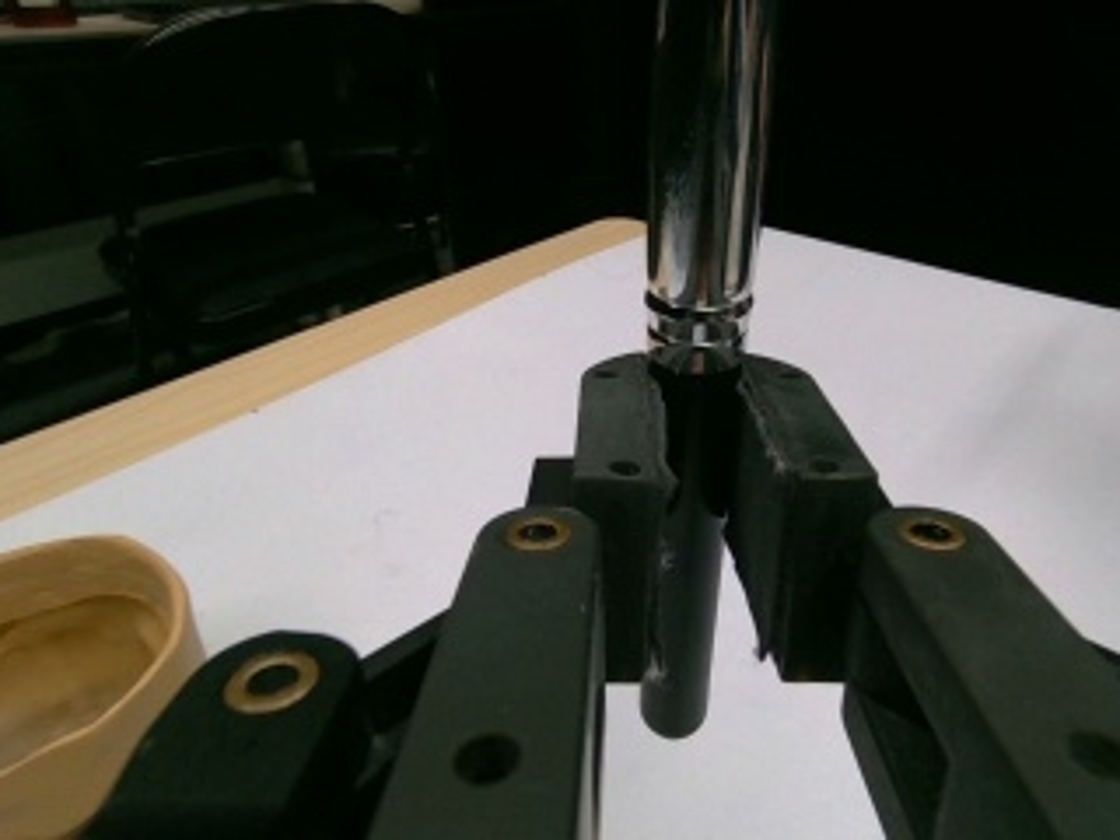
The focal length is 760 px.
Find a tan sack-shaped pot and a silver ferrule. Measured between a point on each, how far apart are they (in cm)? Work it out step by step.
Tan sack-shaped pot: pixel (50, 645), depth: about 18.0 cm
Silver ferrule: pixel (708, 71), depth: about 8.0 cm
Offset across the image: about 17.4 cm
Depth offset = 18.0 - 8.0 = 10.0 cm
Total distance = sqrt(offset across the image^2 + depth offset^2) = sqrt(17.4^2 + 10.0^2) = 20.1 cm
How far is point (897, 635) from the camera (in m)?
0.069
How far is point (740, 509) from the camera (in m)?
0.097
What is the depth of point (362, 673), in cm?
6.3
